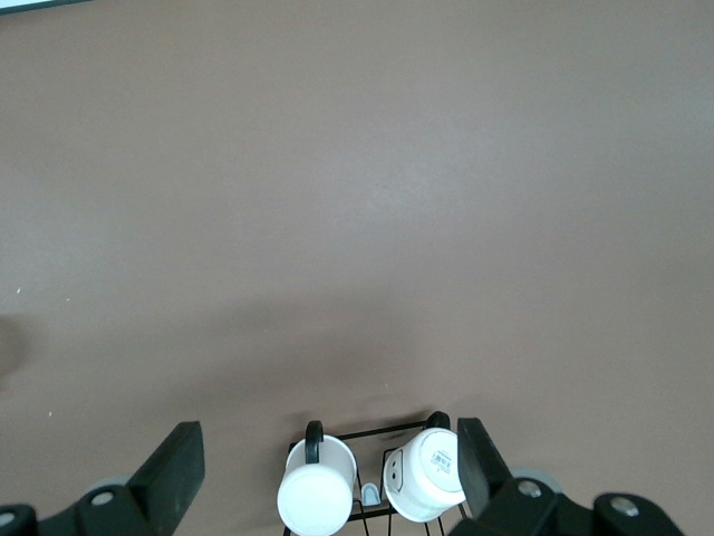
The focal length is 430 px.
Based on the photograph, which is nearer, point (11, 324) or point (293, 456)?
point (293, 456)

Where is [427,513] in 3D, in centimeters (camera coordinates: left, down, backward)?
(-8.1, 29.0, -51.0)

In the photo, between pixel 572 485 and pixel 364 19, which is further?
pixel 572 485

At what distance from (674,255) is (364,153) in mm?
470

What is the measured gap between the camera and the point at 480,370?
63.3 centimetres

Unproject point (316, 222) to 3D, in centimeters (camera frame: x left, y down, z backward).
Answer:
(6.1, -6.6, -60.5)

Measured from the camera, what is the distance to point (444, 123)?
59.3 cm

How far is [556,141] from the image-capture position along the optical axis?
598 millimetres

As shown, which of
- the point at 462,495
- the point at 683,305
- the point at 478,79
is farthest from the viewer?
the point at 683,305

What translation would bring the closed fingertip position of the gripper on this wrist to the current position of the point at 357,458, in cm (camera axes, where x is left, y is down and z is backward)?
(-0.7, 22.3, -48.1)

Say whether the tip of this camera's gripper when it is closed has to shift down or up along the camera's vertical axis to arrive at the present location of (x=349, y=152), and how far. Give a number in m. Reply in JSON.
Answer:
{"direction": "up", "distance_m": 0.221}

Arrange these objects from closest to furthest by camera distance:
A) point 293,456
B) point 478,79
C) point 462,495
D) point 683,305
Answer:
point 462,495
point 293,456
point 478,79
point 683,305

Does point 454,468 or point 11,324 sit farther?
point 11,324

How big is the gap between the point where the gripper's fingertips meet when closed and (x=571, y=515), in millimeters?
88

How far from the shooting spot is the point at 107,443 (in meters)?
0.635

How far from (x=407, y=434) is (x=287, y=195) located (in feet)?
1.283

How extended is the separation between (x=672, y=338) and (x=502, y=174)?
1.158 feet

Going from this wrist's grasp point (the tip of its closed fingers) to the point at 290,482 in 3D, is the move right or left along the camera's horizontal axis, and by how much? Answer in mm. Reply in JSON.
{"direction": "left", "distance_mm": 67}

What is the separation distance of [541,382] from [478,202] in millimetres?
282

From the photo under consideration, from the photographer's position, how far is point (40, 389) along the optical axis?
624mm

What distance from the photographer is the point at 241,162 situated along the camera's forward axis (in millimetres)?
594

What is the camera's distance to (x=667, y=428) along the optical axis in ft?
2.123

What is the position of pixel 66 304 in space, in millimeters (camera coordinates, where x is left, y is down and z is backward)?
(419, 49, -611)

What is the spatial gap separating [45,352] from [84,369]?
0.060 metres

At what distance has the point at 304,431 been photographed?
0.640 meters

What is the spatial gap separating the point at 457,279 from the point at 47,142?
1.968 ft

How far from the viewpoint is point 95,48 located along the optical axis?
22.58 inches
